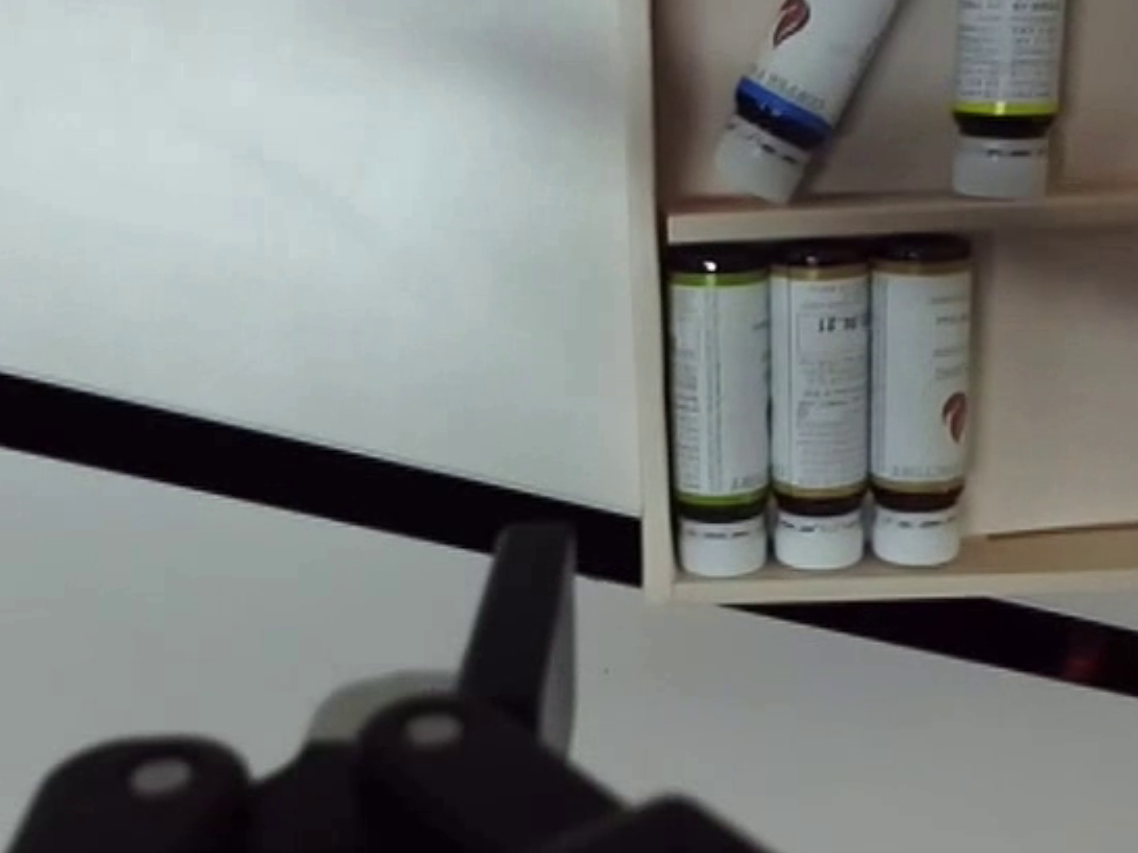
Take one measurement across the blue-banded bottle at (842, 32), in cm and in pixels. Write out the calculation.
Physical size ≈ 2.4 cm
Edges: (781, 2), (878, 51)
Size in the image = √((878 - 781)² + (51 - 2)²) = 109 px
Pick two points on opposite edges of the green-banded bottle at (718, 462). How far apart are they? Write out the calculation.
Physical size ≈ 7.8 cm
Edges: (718, 255), (718, 576)
Size in the image = 576 - 255 = 321 px
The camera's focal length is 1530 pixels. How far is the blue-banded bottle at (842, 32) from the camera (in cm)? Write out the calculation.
Depth = focal length × physical size / size in the image = 1530 × 2.4 / 109 = 33.7 cm
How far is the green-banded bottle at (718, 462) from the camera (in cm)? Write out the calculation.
Depth = focal length × physical size / size in the image = 1530 × 7.8 / 321 = 37.2 cm
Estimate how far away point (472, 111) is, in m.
0.357
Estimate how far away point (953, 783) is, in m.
0.415
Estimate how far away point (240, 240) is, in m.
0.363
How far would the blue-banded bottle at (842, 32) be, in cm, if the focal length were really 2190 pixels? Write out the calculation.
Depth = focal length × physical size / size in the image = 2190 × 2.4 / 109 = 48.2 cm
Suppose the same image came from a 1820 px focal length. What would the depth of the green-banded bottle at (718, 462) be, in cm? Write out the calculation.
Depth = focal length × physical size / size in the image = 1820 × 7.8 / 321 = 44.2 cm
